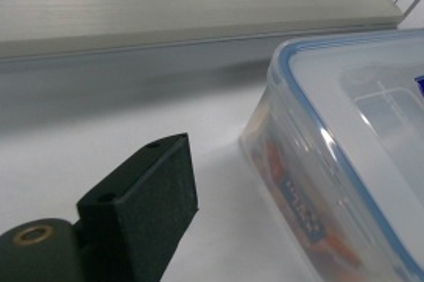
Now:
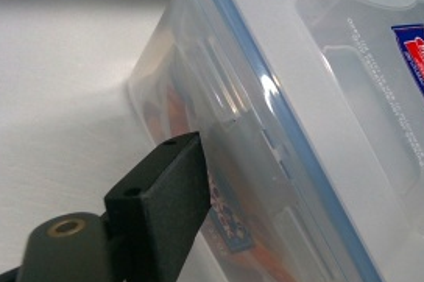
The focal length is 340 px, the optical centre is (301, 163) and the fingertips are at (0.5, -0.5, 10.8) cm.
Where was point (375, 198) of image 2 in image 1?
[401, 195]
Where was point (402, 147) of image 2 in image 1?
out of view
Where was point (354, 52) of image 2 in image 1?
[383, 103]
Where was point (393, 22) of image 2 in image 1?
[417, 74]
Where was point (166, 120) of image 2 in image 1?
[266, 159]
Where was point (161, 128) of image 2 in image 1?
[263, 164]
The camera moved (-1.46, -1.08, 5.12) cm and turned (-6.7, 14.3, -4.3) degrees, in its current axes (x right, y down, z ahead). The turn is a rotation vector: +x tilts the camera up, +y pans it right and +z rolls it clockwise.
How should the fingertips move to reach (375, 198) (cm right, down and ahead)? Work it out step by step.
Same point in image 1: (401, 195)
Lens distortion: small
Corrected for the turn = (401, 195) rotated by (6.7, -14.3, 4.3) degrees = (312, 158)
Disparity in x = 312 - 375 = -63 px
Pixels from centre = 312 - 301 = 11 px
Depth = (focal length * move right - pixels from centre * move ahead) / disparity = (340 * (-1.46) - 11 * 5.12) / (-63) = (-496.4 - 56.32) / (-63) = -552.72 / (-63) = 8.8 cm
Right of the camera = (x - centre x) * depth / focal length = (375 - 301) * 8.8 / 340 = 1.9 cm
Down from the camera = (y - centre y) * depth / focal length = (198 - 163) * 8.8 / 340 = 0.9 cm
Offset = (right, down, depth) - fingertips = (1.9, 0.9, 8.8) - (0.5, -0.5, 10.8) = (1.4, 1.4, -2.0) cm
If I closed now, would that point be between the fingertips? yes
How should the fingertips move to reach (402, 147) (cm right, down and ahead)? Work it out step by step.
Same point in image 1: out of view, so can't triangulate
Depth ≈ 10.5 cm
Right of the camera = (x - centre x) * depth / focal length = (402 - 301) * 10.5 / 340 = 3.1 cm
Down from the camera = (y - centre y) * depth / focal length = (147 - 163) * 10.5 / 340 = -0.5 cm
Offset = (right, down, depth) - fingertips = (3.1, -0.5, 10.5) - (0.5, -0.5, 10.8) = (2.6, 0.0, -0.3) cm
If I closed now, would that point be between the fingertips? maybe
